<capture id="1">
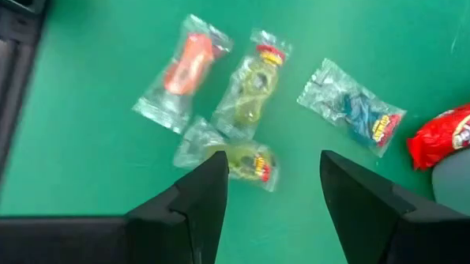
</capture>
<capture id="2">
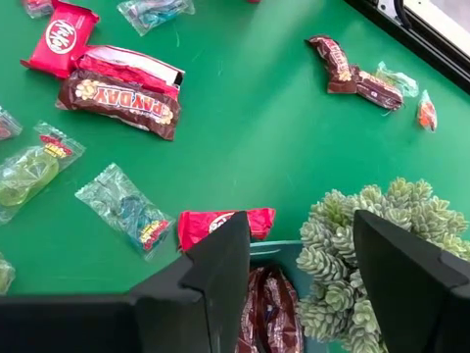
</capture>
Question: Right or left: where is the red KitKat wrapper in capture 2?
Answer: left

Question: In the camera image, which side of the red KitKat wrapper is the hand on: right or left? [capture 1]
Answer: left

